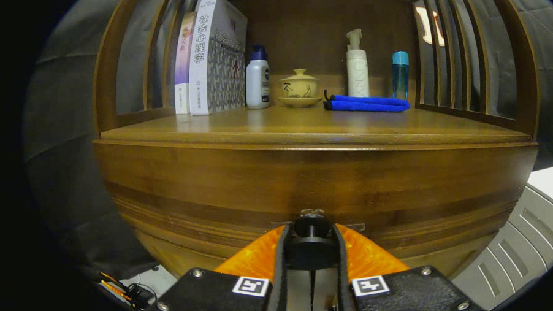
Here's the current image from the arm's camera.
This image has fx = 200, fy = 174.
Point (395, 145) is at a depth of 11.9 cm.
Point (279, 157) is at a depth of 13.7 cm.
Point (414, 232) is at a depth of 13.7 cm.
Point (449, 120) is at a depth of 18.6 cm.
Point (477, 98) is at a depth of 17.8 cm.
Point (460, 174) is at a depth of 11.2 cm.
